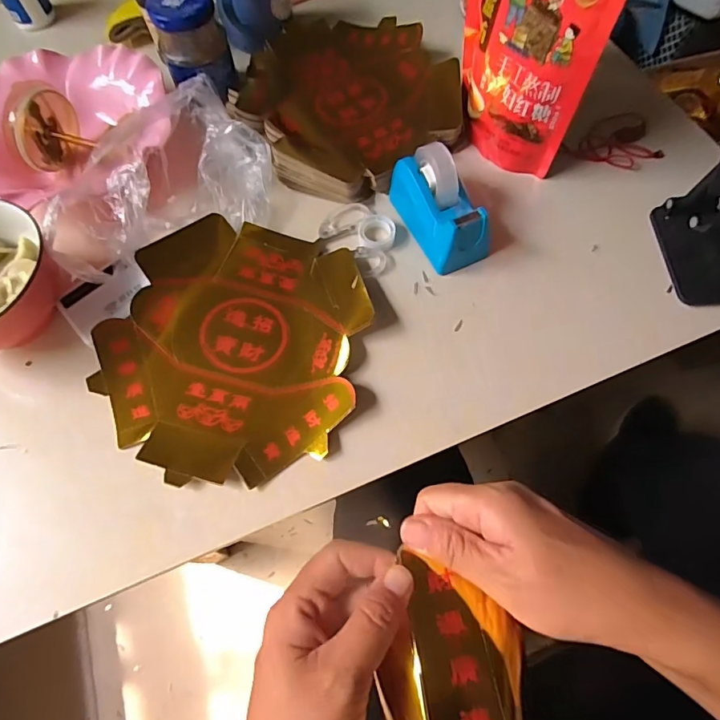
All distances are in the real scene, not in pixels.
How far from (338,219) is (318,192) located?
0.036 m

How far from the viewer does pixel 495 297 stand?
441mm

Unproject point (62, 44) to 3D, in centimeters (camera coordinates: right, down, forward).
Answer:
(-41.2, -43.6, 65.9)

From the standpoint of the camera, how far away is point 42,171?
507 mm

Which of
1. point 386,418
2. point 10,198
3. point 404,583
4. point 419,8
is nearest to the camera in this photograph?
point 404,583

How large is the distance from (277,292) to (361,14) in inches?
15.67

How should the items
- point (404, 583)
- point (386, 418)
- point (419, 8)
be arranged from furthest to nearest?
1. point (419, 8)
2. point (386, 418)
3. point (404, 583)

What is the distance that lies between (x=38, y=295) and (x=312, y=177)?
27.0 centimetres

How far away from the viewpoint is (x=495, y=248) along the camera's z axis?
46.2 cm

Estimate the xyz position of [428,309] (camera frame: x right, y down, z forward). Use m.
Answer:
(0.063, -0.046, 0.440)

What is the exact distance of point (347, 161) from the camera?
0.490 metres

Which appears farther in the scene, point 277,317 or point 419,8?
point 419,8

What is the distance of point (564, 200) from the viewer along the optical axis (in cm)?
49.0

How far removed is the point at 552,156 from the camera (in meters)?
0.469

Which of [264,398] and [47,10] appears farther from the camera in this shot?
[47,10]

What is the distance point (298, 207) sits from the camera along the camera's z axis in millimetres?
495

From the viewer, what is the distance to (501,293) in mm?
443

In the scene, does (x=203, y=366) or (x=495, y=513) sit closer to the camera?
(x=495, y=513)

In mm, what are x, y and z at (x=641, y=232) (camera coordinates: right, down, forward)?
(275, -125, 468)

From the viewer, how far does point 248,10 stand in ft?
1.759

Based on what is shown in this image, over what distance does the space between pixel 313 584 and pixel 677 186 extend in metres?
0.509

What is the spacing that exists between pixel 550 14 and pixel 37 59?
520mm

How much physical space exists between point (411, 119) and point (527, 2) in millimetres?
149
